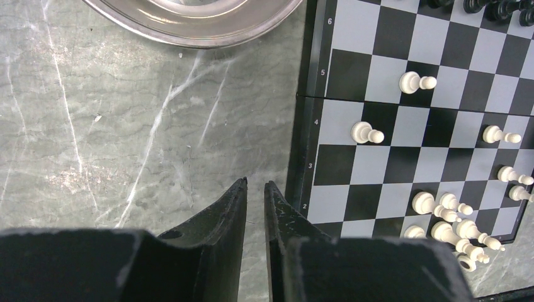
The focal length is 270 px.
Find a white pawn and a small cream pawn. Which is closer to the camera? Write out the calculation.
White pawn: at (364, 134), depth ~ 19.6 cm
Small cream pawn: at (494, 134), depth ~ 23.8 cm
Comparison: 19.6 < 23.8
Closer: white pawn
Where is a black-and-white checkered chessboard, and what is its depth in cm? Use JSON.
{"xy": [381, 39], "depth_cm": 18.7}
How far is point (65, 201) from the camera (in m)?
0.17
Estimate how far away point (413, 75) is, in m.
0.20
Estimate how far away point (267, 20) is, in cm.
13.9
